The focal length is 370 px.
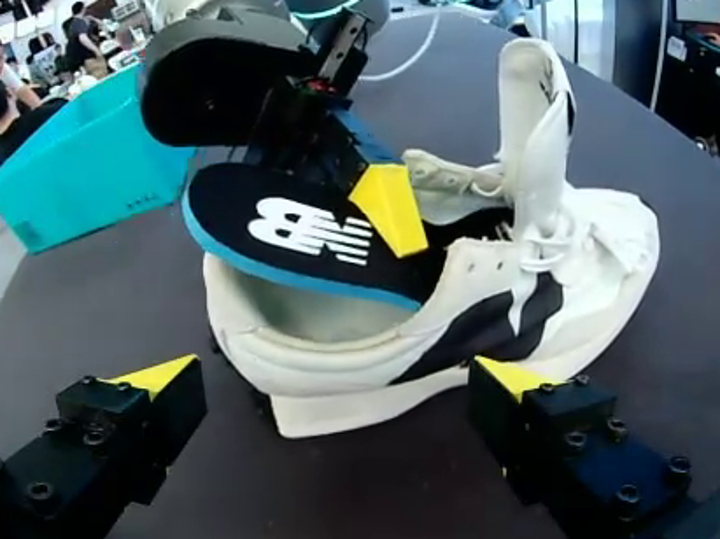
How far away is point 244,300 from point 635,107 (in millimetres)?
532

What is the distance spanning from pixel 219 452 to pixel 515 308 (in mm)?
193

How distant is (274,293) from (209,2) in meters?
0.195

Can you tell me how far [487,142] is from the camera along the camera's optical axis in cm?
36.9

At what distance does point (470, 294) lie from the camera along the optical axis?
5.72 inches

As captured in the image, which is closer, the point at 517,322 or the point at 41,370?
the point at 517,322

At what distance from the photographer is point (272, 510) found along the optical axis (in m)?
0.178

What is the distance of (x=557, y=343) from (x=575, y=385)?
11.7 centimetres

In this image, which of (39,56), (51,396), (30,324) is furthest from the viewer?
(39,56)

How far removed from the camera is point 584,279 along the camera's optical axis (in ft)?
0.556

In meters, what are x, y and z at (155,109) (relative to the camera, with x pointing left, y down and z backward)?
(0.098, -0.074, -0.145)

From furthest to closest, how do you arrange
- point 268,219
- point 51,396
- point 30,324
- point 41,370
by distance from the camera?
point 30,324 → point 41,370 → point 51,396 → point 268,219

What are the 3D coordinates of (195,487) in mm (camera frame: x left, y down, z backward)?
(100, 142, -189)

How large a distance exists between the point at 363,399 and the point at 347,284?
96 millimetres

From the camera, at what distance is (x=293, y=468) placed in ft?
0.637

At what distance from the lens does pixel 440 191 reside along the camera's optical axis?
0.183m

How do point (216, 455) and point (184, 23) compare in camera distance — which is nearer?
point (184, 23)

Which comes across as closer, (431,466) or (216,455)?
(431,466)

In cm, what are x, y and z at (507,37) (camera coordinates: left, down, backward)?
(-31.3, -46.2, -60.7)

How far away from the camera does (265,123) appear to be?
182 mm

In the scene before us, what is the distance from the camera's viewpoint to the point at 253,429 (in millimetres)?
214

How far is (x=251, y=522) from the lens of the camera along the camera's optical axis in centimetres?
17.3

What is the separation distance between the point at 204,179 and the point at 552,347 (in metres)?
0.186
